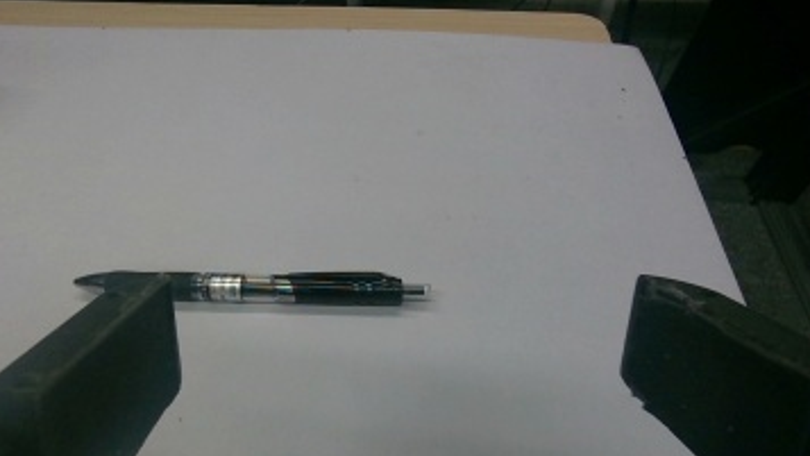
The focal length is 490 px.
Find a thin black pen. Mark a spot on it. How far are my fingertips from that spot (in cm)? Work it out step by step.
Where the fingertips would meet: pixel (392, 293), depth ≈ 11.2 cm
Thin black pen: pixel (259, 289), depth ≈ 19.9 cm
Ahead = object depth − fingertip depth = 19.9 − 11.2 = 8.7 cm
Right of the fingertips ≈ -4.6 cm
Down from the fingertips ≈ 0.4 cm
Distance = √(ahead² + right² + down²) = √(8.7² + (-4.6)² + 0.4²) = 9.8 cm
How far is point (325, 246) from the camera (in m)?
0.224
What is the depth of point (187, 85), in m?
0.325
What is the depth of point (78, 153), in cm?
28.2
